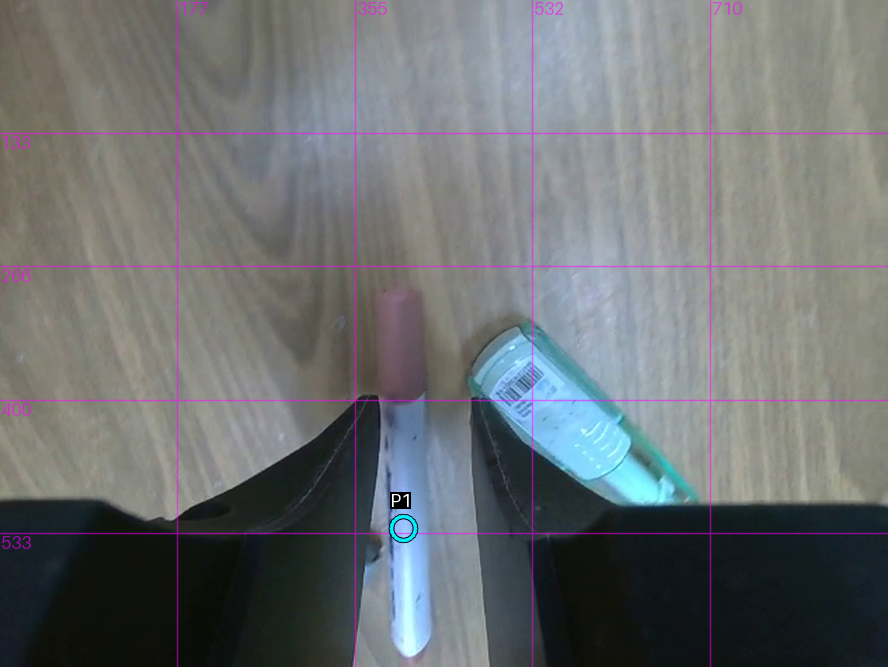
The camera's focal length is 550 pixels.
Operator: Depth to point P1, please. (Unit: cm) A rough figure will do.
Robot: Approx. 16 centimeters.
